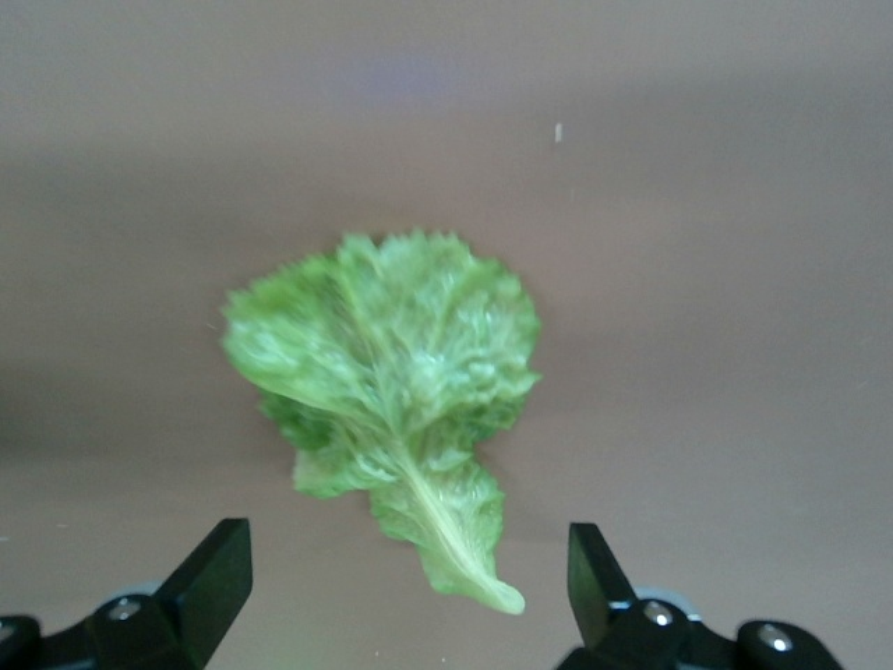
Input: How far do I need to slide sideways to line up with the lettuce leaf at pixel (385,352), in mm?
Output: 12 mm to the left
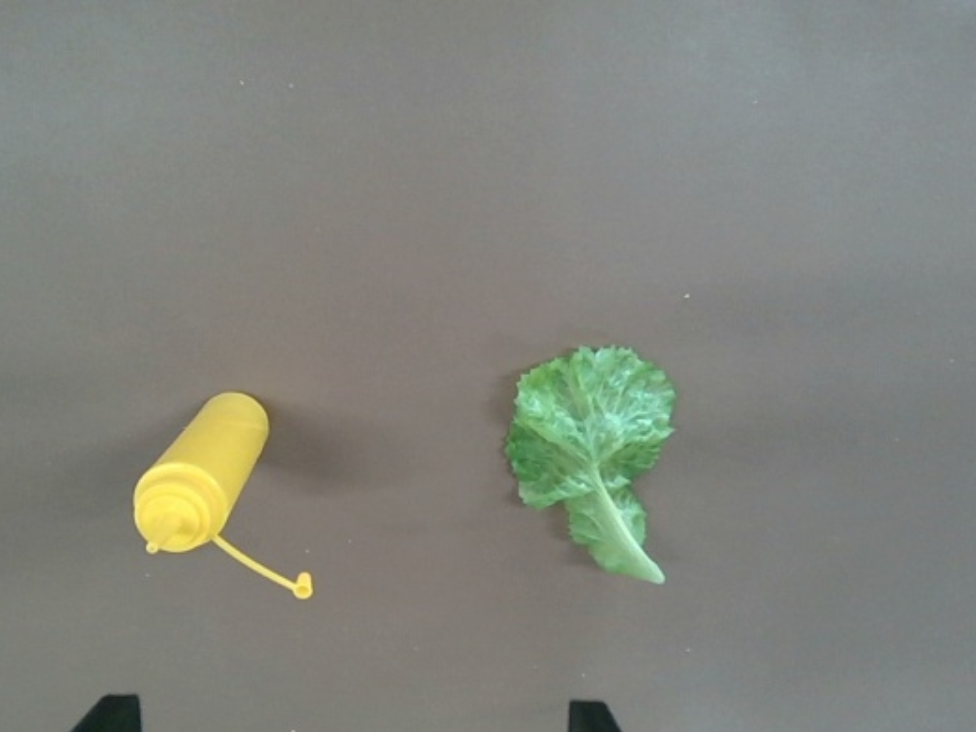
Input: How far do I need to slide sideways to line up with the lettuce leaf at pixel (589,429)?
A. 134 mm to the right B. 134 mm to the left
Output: A
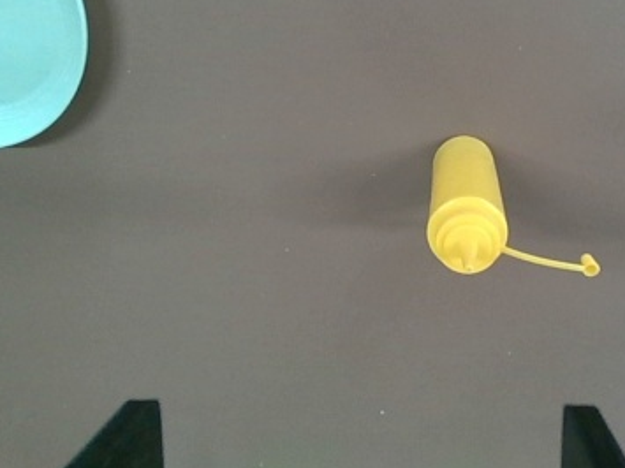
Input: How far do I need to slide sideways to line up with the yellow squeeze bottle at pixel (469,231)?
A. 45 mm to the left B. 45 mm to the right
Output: B
